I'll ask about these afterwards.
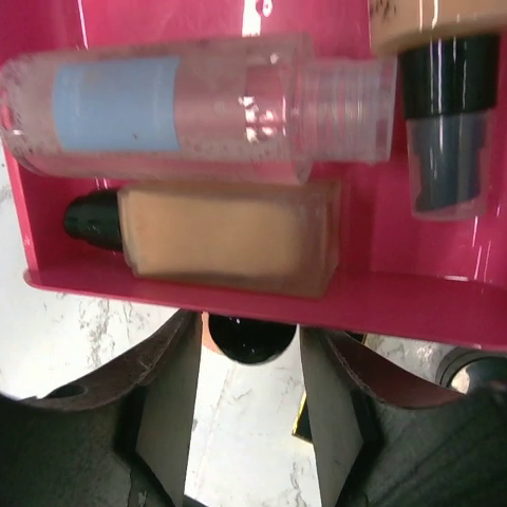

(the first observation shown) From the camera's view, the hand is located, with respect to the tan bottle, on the left.
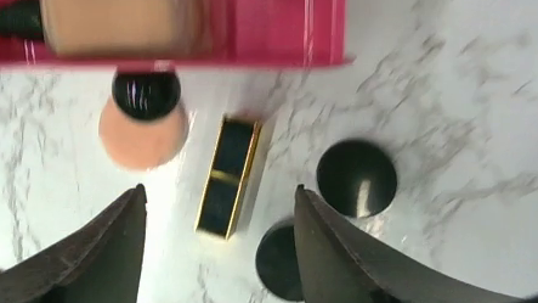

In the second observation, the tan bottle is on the left.
